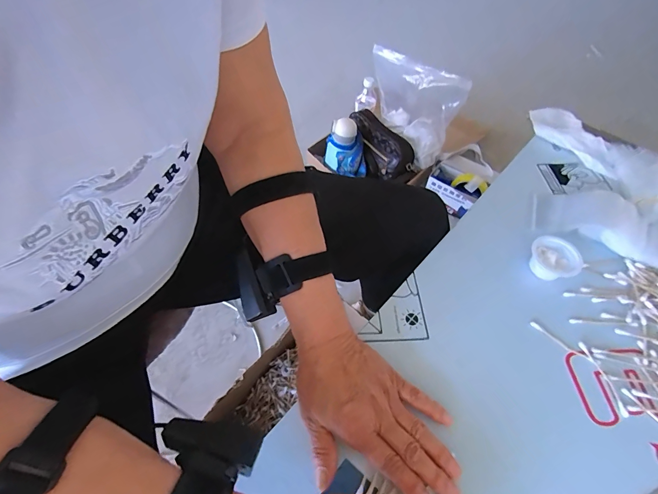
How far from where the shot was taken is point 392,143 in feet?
3.26

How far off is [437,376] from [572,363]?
141 mm

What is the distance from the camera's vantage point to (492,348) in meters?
0.37

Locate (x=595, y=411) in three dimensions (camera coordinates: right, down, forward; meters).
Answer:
(0.255, 0.157, 0.333)

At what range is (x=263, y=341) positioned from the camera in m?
0.83

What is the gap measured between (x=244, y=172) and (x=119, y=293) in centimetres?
14.3

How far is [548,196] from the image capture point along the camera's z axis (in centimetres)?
49.7

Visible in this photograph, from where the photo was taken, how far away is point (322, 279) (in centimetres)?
33.2

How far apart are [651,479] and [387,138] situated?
87.3cm

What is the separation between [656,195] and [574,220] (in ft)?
0.44

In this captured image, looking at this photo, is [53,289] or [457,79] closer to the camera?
[53,289]

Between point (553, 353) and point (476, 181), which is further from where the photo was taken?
point (476, 181)

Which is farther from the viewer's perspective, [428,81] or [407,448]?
[428,81]

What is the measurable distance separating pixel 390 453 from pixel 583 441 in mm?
182

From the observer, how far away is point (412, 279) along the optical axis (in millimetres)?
411

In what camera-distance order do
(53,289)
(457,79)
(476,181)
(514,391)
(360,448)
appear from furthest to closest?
(476,181)
(457,79)
(514,391)
(360,448)
(53,289)

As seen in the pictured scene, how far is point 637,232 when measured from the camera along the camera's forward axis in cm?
43.0

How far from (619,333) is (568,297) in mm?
57

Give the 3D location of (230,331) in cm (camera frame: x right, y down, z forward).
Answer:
(-23.6, 20.3, 83.7)

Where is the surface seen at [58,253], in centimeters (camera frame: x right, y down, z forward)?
(-13.5, 0.3, 17.4)

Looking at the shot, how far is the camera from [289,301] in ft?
1.06

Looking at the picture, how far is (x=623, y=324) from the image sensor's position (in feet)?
1.25

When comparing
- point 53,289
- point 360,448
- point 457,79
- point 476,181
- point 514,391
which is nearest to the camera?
point 53,289
